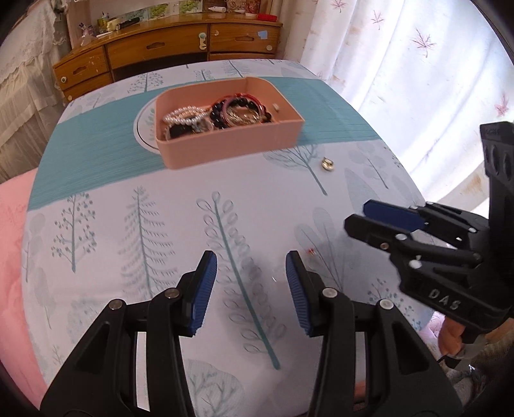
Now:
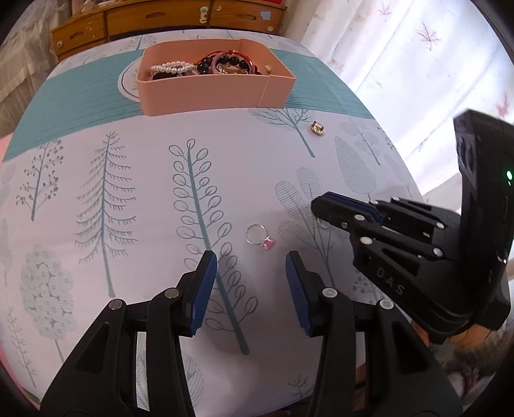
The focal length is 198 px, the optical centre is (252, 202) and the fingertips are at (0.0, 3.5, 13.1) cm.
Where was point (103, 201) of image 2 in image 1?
[144, 255]
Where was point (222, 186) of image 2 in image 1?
[249, 235]
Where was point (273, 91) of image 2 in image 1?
[284, 135]
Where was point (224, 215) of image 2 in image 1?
[253, 261]
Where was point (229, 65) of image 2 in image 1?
[238, 107]
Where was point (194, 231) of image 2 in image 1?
[230, 277]
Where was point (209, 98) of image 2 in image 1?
[226, 149]
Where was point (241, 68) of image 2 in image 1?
[250, 108]
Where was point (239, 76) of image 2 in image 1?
[251, 127]
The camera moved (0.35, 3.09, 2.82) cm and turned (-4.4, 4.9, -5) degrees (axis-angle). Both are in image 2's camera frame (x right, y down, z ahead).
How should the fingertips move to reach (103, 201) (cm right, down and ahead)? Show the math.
In image 1: (144, 255)
Lens distortion: too large to triangulate
Estimated depth ~ 13.6 cm
Right of the camera ~ -12.9 cm
Down from the camera ~ -0.1 cm
From the fingertips = (right, down, depth) - fingertips = (-12.9, -0.1, 13.6) - (0.0, 3.5, 13.1) = (-12.9, -3.6, 0.5) cm
Would the fingertips close on that exact spot? no
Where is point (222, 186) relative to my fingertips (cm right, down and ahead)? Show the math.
In image 1: (249, 235)
Lens distortion: small
Without the rotation = (249, 235) rotated by (4.4, -4.9, 5) degrees = (230, 219)
Disparity in y = 219 - 186 = 33 px
Pixels from centre = 219 - 202 = 17 px
Depth = (focal length * move down - pixels from centre * move ahead) / disparity = (198 * 3.09 - 17 * 2.82) / 33 = (611.82 - 47.94) / 33 = 563.88 / 33 = 17.1 cm
Right of the camera = (x - centre x) * depth / focal length = (222 - 252) * 17.1 / 198 = -2.6 cm
Down from the camera = (y - centre y) * depth / focal length = (186 - 202) * 17.1 / 198 = -1.4 cm
From the fingertips = (right, down, depth) - fingertips = (-2.6, -1.4, 17.1) - (0.0, 3.5, 13.1) = (-2.6, -4.9, 4.0) cm
Would the fingertips close on that exact spot? no
